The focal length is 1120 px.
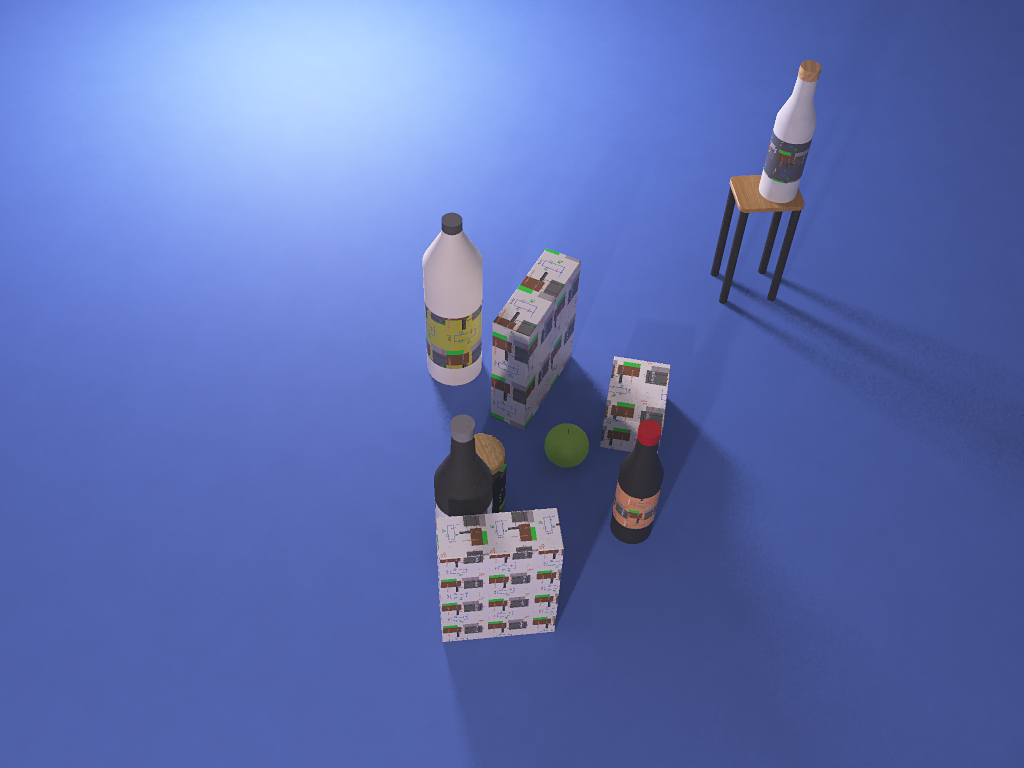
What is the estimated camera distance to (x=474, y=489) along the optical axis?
1.412m

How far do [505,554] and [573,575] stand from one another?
0.825 ft

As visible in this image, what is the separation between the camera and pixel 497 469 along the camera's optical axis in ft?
5.028

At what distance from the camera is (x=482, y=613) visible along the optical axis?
144.8 cm

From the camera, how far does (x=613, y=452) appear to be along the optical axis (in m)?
1.708

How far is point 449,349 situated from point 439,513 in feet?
1.114

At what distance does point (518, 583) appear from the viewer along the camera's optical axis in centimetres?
140.0

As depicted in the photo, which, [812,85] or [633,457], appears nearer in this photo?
[633,457]

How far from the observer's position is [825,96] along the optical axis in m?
2.314

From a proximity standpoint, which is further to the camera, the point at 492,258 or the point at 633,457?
the point at 492,258

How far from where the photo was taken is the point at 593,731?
142.2 cm

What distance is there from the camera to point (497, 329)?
5.210 ft

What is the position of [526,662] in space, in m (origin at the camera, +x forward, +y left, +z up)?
(1.481, -0.019, -0.369)

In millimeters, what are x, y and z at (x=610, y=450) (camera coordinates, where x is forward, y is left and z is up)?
(1710, -151, -102)

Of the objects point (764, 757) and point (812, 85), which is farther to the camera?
point (812, 85)

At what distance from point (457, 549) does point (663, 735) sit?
1.201 ft

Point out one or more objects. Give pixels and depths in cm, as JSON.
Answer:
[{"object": "box", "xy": [633, 401], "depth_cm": 167.8}]

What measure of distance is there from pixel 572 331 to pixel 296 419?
1.489 feet
